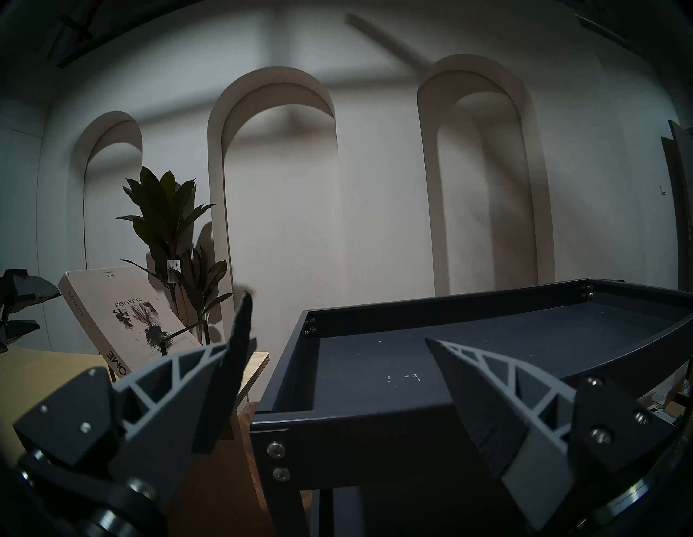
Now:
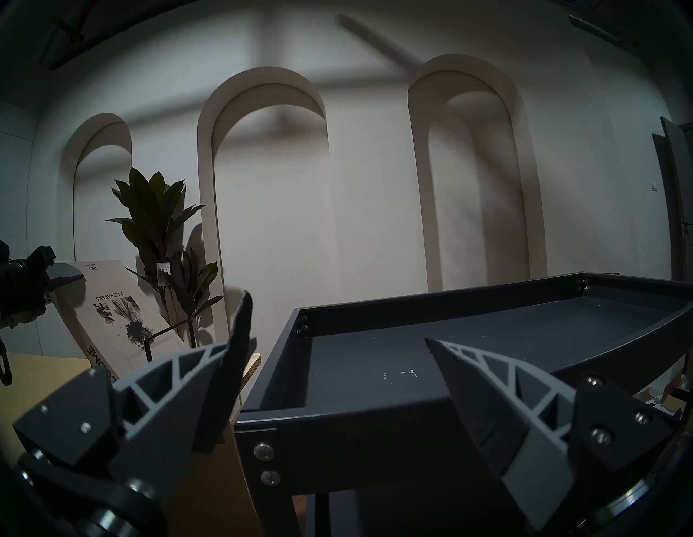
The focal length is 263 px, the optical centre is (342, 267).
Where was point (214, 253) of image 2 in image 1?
[223, 251]
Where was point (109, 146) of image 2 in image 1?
[119, 144]
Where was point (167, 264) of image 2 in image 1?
[177, 262]
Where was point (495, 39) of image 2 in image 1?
[505, 40]
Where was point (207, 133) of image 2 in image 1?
[217, 133]
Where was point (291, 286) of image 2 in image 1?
[298, 284]
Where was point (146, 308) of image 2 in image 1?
[162, 310]
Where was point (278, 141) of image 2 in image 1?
[287, 141]
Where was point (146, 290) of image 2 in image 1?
[157, 287]
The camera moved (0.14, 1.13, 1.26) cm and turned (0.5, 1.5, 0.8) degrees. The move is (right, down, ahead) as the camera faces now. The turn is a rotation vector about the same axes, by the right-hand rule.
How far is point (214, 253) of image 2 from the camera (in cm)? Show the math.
In image 1: (223, 251)
Lens distortion: small
Corrected for the turn = (223, 251) rotated by (-0.5, -1.5, -0.8) degrees = (214, 255)
Disparity in y = 255 − 253 = 2 px, too small to triangulate
Depth by eye ≈ 163.5 cm
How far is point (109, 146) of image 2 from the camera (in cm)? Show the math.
In image 1: (119, 144)
Lens distortion: too large to triangulate
Depth by eye ≈ 168.3 cm
